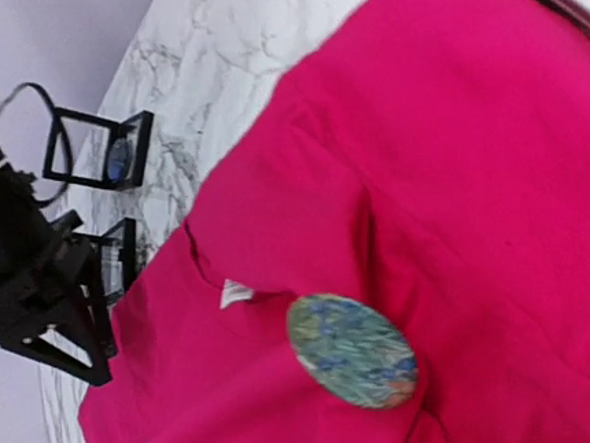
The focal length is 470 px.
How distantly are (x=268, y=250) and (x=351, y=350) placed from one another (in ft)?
0.247

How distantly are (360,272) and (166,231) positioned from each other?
8.19 inches

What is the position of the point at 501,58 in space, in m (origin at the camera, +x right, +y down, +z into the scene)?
(0.079, -0.063, 0.161)

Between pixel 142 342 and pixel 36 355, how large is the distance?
9.2 cm

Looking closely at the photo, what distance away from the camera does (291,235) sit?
0.200 metres

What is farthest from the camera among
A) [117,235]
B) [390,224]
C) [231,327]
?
[117,235]

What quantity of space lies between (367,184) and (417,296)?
0.054 m

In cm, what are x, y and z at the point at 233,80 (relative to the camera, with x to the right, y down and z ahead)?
(-4.1, -9.6, 30.5)

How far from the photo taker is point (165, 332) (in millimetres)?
310

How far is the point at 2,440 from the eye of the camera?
525 millimetres

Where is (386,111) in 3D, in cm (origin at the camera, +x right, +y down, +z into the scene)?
(4.0, -4.8, 19.9)

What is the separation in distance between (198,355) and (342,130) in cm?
16.2

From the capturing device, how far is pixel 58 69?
1.837ft

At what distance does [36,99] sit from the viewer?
577 millimetres

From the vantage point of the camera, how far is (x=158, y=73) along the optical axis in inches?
16.34

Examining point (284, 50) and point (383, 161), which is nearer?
point (383, 161)

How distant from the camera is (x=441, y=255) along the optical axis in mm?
166

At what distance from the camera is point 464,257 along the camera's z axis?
159 millimetres

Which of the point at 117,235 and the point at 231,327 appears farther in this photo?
the point at 117,235

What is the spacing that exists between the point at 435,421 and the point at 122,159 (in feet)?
1.174

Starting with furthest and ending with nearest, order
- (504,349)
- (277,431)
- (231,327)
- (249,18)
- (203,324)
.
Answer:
(249,18) > (203,324) > (231,327) > (277,431) > (504,349)

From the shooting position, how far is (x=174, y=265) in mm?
312

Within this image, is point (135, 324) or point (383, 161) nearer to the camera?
point (383, 161)
